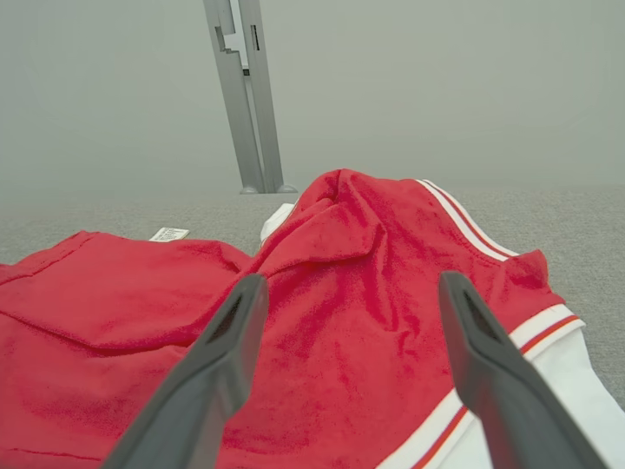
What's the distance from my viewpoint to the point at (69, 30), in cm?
The depth is 69.1 centimeters.

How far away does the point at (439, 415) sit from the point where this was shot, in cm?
20.2 centimeters or so.

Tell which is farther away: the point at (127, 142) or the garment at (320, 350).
That would be the point at (127, 142).

